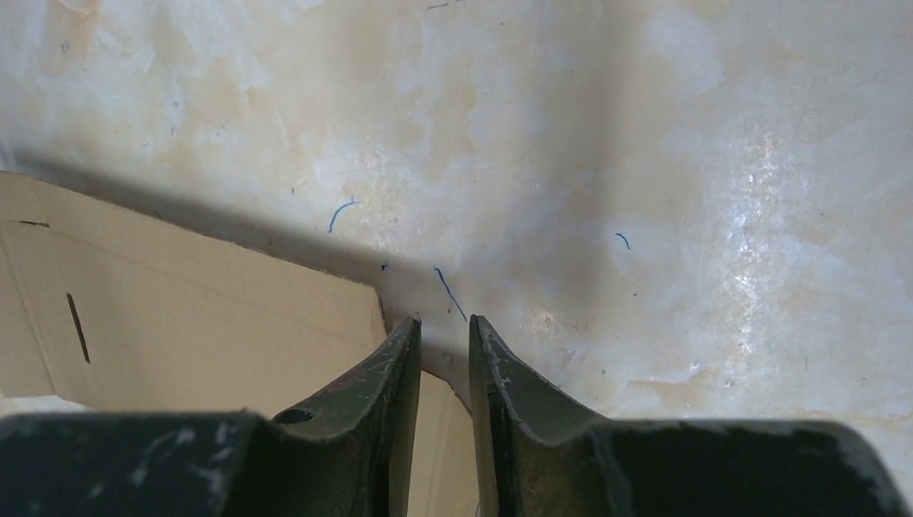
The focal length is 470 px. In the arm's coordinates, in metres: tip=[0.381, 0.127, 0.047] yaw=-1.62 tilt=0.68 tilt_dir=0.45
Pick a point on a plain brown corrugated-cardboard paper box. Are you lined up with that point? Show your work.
Plain brown corrugated-cardboard paper box: pixel (220, 327)
Spot straight below the gripper: (474, 295)
Gap right in the picture: about -0.123 m
Gap up in the picture: about -0.031 m
Picture right, in the arm's axes = (cos(yaw), sin(yaw)) = (cos(-1.62), sin(-1.62)) = (-0.049, -0.999)
Picture up, in the arm's axes = (-sin(yaw), cos(yaw)) = (0.999, -0.049)
Move = gap right * picture right + gap up * picture up = -0.123 * (-0.049, -0.999) + (-0.031) * (0.999, -0.049) = (-0.025, 0.124) m
Goal = tip + move = (0.381, 0.127) + (-0.025, 0.124) = (0.356, 0.251) m
Length of the move = sqrt((-0.025)^2 + 0.124^2) = 0.126 m
Lined up (within 0.02 m)? 0.126 >= 0.02, so no
